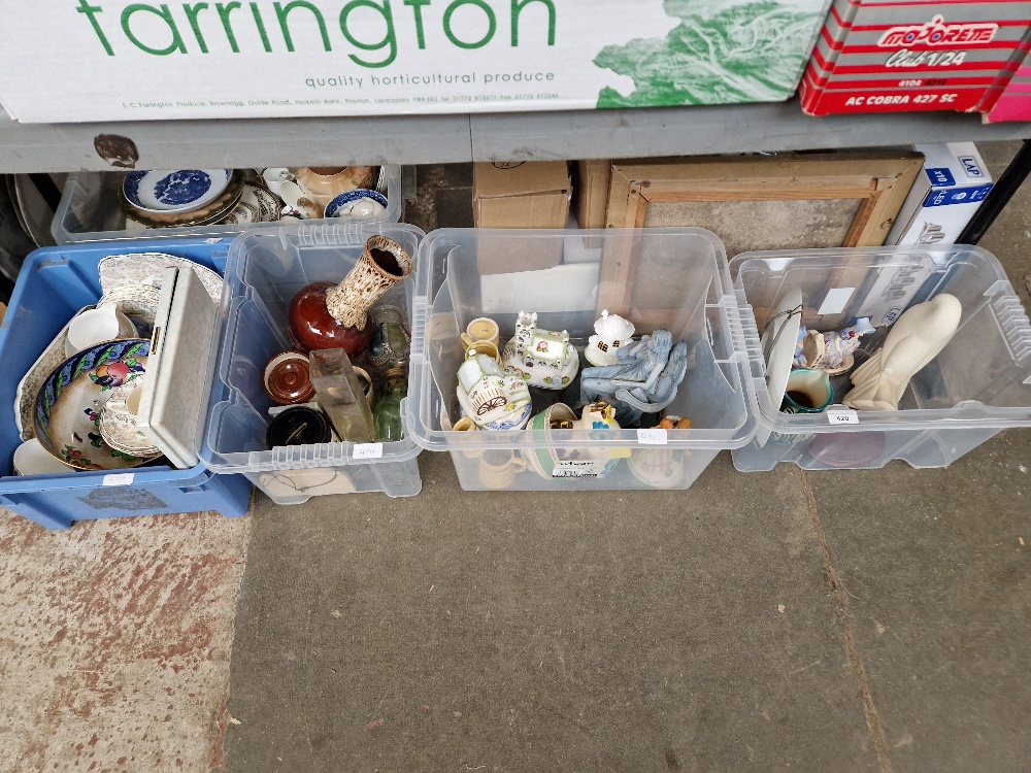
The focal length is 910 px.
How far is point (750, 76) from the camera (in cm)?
101.2
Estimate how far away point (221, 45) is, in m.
0.967
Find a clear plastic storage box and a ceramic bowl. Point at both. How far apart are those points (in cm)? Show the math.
Clear plastic storage box: at (574, 306), depth ≈ 139.3 cm
Ceramic bowl: at (87, 404), depth ≈ 127.9 cm
Offset across the image ≈ 71.1 cm
Depth offset = 139.3 - 127.9 = 11.4 cm
Total distance = √(offset across the image² + depth offset²) = √(71.1² + 11.4²) = 72.0 cm
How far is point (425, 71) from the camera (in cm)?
99.9
